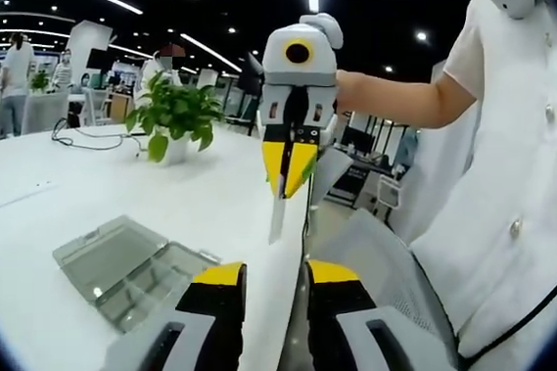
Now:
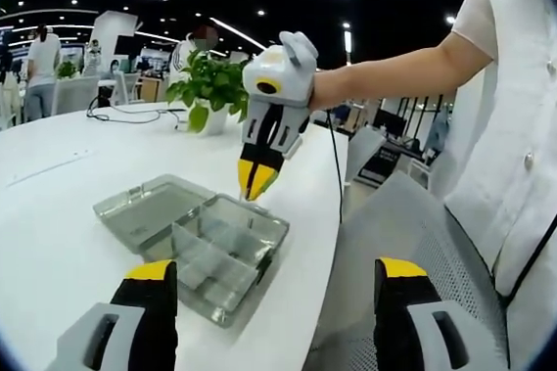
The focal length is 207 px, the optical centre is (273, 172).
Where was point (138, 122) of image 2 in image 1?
[100, 149]
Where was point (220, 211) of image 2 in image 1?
[173, 260]
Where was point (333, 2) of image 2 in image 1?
hidden
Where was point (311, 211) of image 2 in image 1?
[272, 250]
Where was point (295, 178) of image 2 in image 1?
[256, 212]
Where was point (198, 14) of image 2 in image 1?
[170, 30]
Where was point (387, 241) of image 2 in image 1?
hidden
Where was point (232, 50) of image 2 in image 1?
[202, 67]
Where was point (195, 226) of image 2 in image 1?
[148, 277]
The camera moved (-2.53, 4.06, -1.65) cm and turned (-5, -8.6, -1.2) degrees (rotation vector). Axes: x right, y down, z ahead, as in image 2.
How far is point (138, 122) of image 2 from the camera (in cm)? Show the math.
Same point in image 1: (100, 149)
Lens distortion: too large to triangulate
Estimated depth ≈ 67.7 cm
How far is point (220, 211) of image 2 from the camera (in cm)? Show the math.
Same point in image 1: (173, 260)
Lens distortion: too large to triangulate
Estimated depth ≈ 30.5 cm
